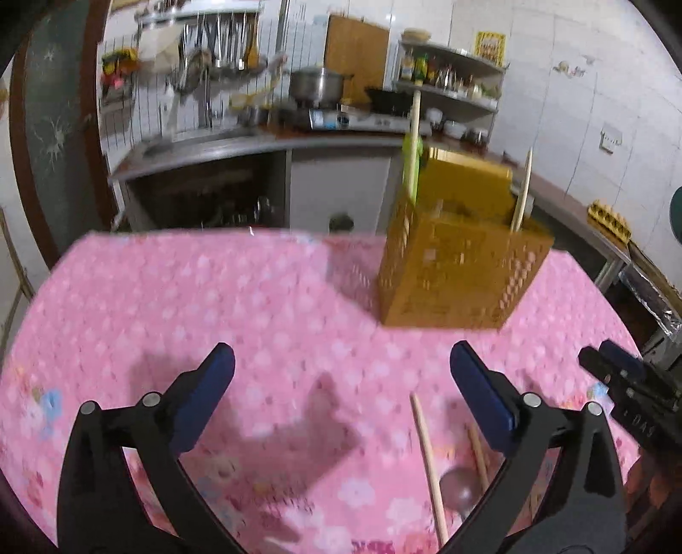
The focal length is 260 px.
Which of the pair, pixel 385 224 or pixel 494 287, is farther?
pixel 385 224

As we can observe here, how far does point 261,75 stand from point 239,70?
6.33 inches

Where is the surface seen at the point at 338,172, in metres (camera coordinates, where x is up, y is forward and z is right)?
(0.415, 1.046, -0.009)

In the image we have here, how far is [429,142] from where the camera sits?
1.159 m

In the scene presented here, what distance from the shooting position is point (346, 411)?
0.612 feet

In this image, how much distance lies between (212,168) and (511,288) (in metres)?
0.903

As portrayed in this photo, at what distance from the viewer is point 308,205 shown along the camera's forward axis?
1061mm

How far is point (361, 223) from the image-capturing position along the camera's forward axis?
134.1 centimetres

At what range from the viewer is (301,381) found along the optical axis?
0.666 ft

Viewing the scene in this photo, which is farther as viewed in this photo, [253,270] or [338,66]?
[338,66]

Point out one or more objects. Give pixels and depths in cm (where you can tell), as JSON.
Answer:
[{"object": "metal spoon", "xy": [458, 489]}, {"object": "pink flowered tablecloth", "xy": [212, 307], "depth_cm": 24.8}, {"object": "yellow slotted utensil holder", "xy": [460, 272], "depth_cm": 21.3}, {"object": "loose chopstick", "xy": [428, 468], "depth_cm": 15.1}]

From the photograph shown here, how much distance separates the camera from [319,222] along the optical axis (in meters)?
1.162

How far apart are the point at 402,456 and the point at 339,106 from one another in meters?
1.241

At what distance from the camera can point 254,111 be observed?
3.355 feet

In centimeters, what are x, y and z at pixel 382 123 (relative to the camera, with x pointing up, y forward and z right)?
(65.2, 101.9, 18.1)

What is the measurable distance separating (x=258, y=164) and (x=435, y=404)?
0.935 m

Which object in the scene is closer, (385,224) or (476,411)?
(476,411)

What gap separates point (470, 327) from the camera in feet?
0.852
